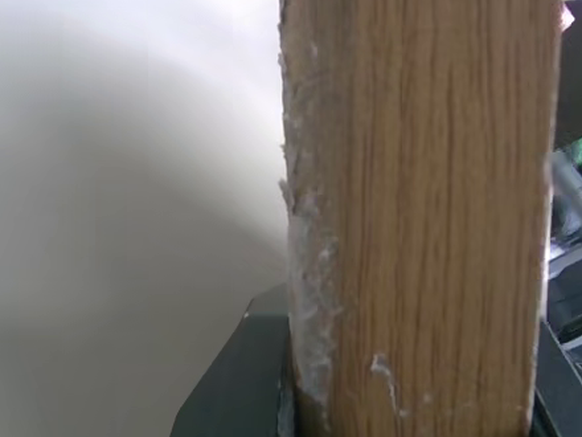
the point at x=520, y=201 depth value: 2 in.
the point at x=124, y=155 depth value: 5 in.
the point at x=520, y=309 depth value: 2 in.
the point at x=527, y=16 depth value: 2 in.
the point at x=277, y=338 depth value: 3 in.
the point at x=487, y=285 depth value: 2 in.
